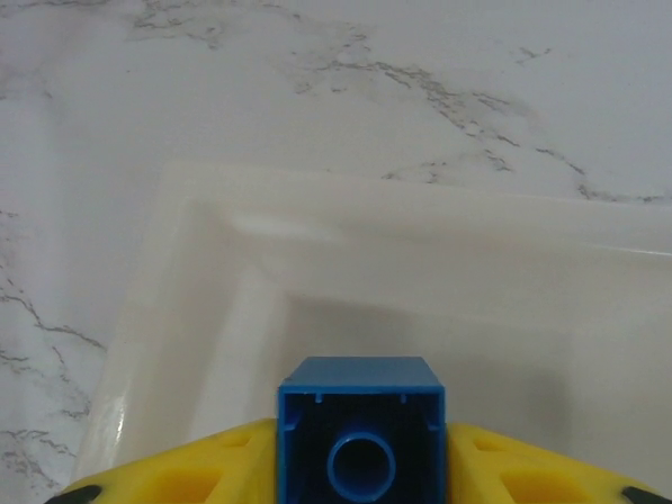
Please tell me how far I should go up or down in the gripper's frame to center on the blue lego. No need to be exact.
Up: 1 centimetre.
